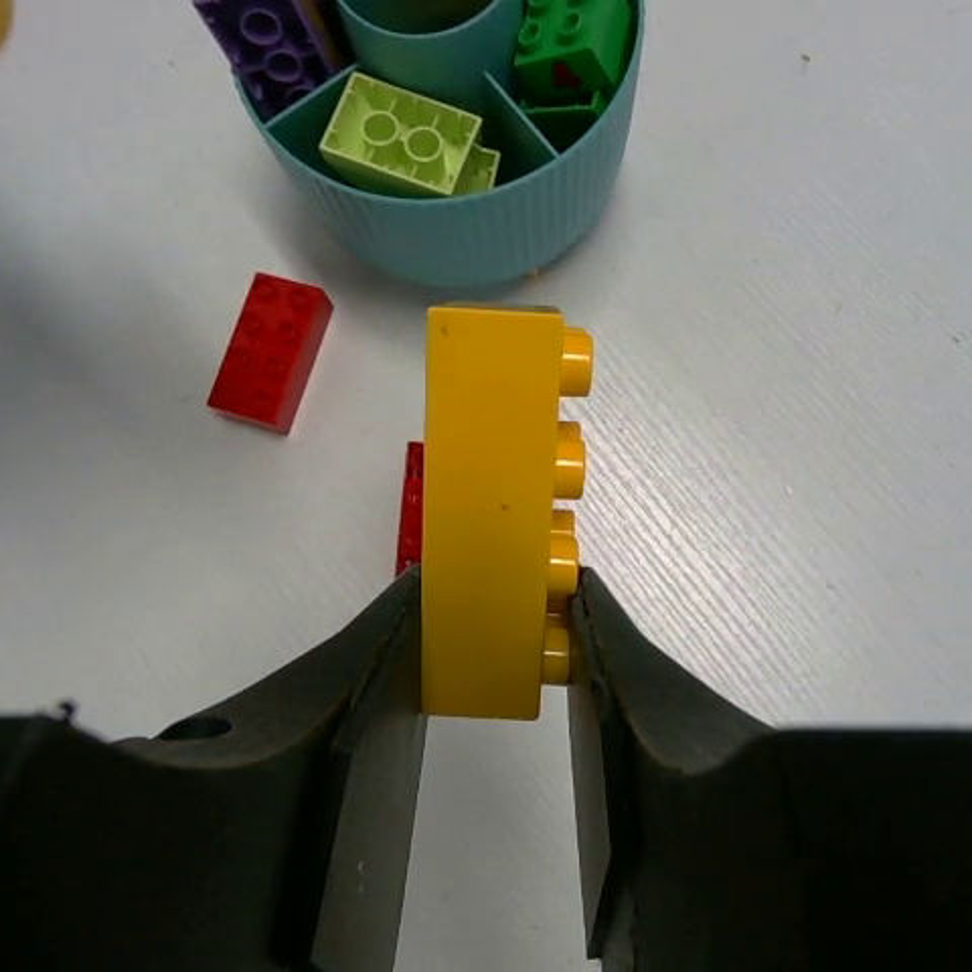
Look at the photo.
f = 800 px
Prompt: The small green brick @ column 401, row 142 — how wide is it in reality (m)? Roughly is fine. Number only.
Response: 0.05

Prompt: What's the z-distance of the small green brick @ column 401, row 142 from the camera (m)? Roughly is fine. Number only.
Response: 0.28

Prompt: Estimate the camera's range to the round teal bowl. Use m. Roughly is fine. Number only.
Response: 0.29

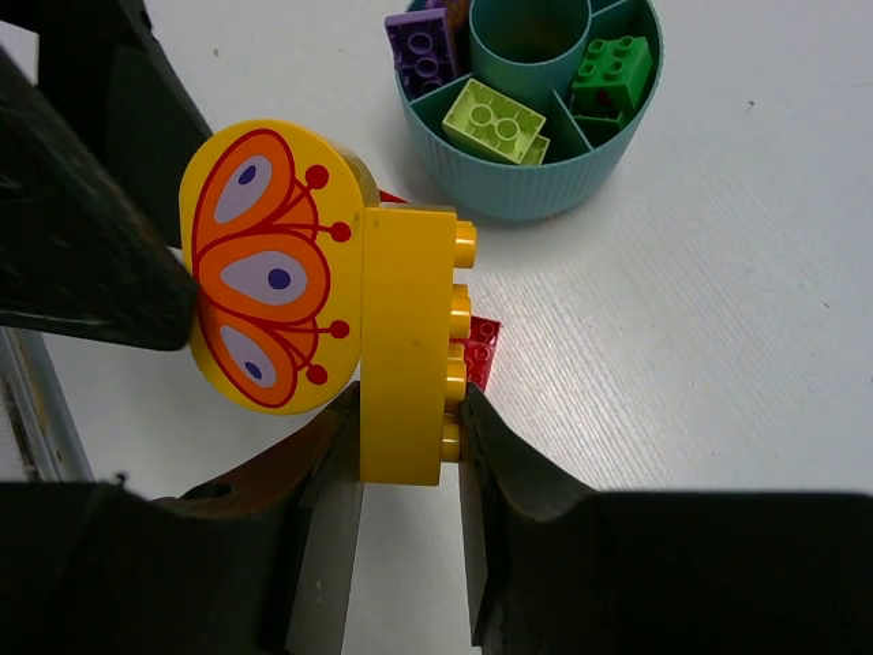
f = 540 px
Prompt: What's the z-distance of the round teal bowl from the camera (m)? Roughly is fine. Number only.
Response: 0.31

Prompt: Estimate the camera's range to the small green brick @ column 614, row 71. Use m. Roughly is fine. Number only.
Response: 0.28

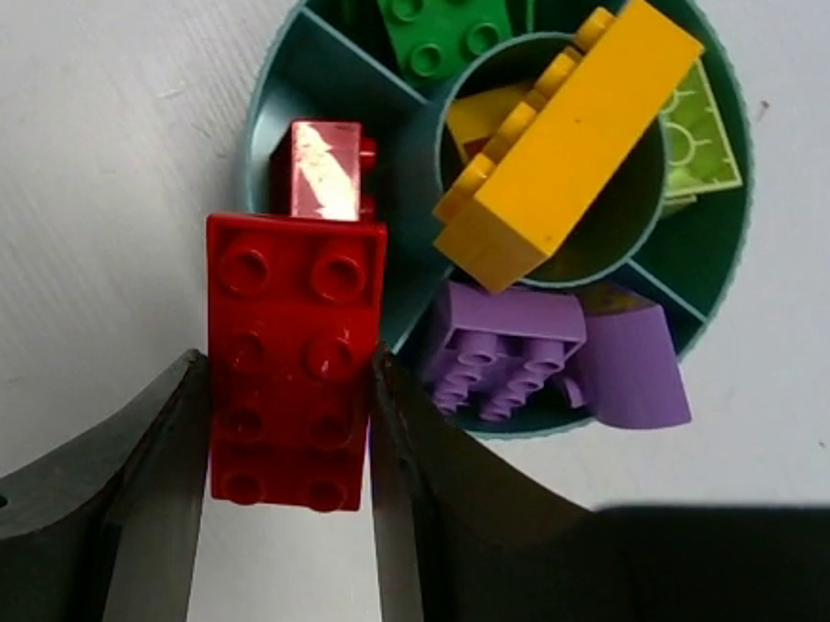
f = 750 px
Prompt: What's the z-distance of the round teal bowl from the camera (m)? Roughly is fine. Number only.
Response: 0.20

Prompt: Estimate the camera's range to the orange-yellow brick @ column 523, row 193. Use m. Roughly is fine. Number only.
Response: 0.15

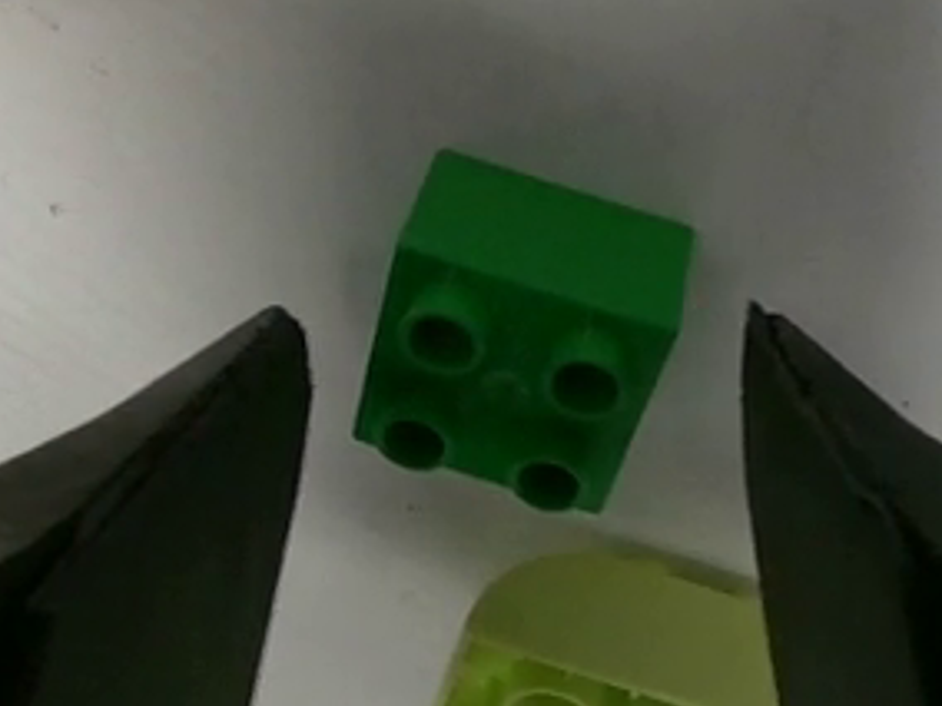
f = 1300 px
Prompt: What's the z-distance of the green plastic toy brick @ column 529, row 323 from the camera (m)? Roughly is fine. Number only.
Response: 0.14

